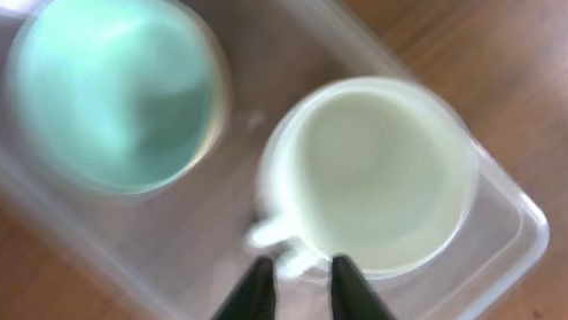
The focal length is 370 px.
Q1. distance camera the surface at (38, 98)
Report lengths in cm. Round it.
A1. 23 cm.

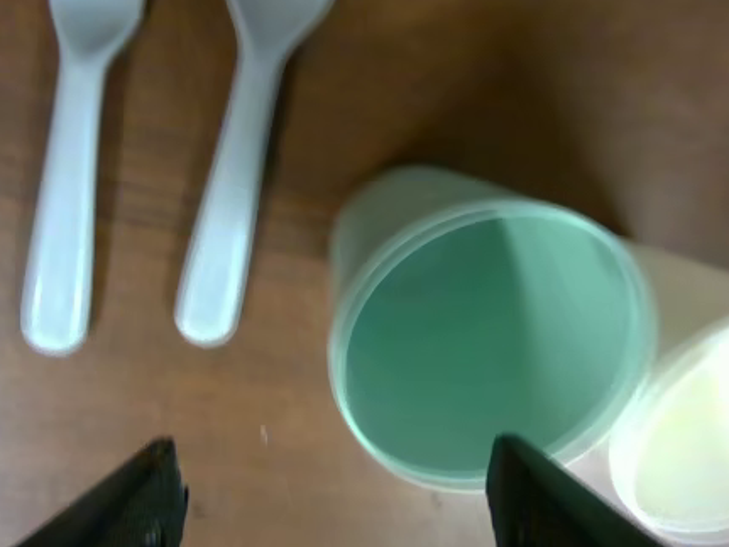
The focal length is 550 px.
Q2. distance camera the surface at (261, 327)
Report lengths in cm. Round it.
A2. 21 cm.

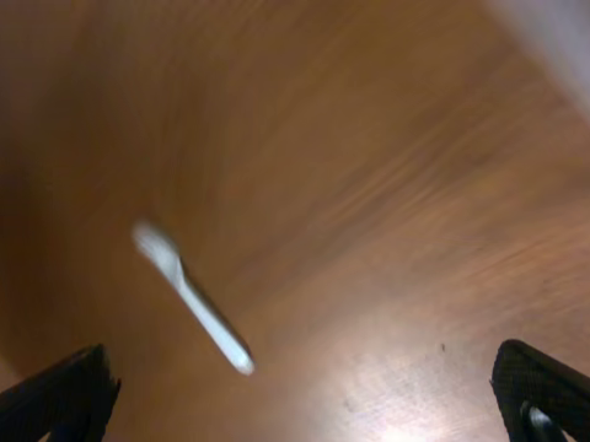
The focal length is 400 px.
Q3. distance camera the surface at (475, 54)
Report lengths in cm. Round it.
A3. 22 cm.

